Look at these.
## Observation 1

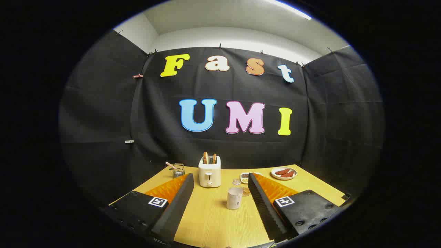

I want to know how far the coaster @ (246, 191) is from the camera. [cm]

50.1 cm

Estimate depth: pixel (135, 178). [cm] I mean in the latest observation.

74.5 cm

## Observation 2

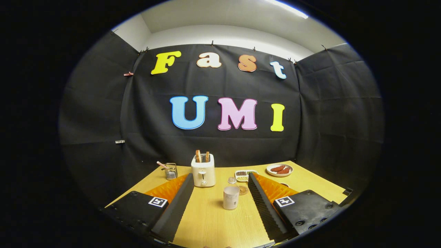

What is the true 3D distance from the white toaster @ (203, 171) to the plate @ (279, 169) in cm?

52.4 cm

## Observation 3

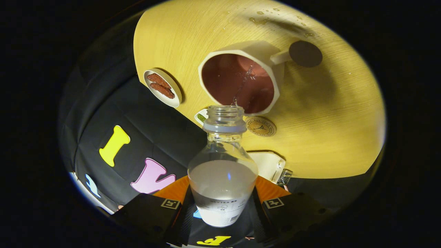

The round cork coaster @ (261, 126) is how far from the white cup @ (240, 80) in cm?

18.0 cm

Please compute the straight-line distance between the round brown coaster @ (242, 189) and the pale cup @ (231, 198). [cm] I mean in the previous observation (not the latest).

21.7 cm

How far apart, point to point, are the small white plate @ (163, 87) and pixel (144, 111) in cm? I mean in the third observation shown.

37.0 cm

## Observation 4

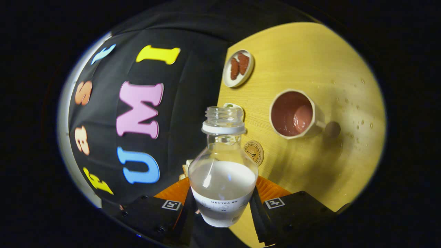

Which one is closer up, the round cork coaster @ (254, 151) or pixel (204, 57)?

The round cork coaster @ (254, 151)

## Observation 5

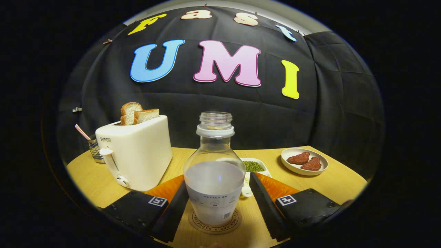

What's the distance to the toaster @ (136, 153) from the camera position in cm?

14.8 cm

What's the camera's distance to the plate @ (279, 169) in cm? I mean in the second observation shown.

67.0 cm

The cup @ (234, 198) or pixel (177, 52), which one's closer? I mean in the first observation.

The cup @ (234, 198)

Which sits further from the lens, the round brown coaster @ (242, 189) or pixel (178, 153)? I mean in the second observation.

Pixel (178, 153)

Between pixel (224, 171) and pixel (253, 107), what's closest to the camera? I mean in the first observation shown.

Pixel (224, 171)

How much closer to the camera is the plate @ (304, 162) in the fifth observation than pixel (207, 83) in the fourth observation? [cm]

35.8 cm

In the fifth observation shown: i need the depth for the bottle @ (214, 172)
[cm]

8.4 cm

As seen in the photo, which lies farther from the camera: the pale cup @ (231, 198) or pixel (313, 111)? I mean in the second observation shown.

Pixel (313, 111)

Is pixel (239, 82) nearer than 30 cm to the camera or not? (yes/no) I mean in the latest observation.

No

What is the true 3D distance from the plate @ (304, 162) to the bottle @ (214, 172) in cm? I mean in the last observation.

37.9 cm

